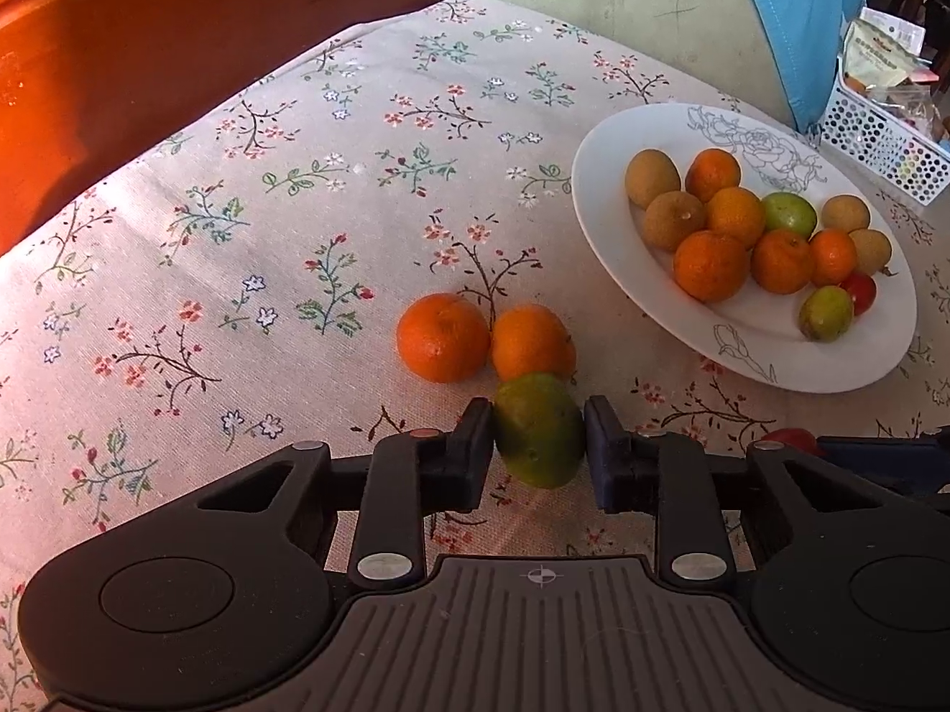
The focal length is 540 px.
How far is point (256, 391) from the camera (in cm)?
17.0
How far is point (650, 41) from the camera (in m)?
0.376
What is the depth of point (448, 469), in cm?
10.6
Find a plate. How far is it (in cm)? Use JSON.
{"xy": [748, 334], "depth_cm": 21.7}
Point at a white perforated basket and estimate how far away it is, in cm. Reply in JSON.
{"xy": [856, 126], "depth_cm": 105.2}
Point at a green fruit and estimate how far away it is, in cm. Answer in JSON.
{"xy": [540, 435], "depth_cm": 14.1}
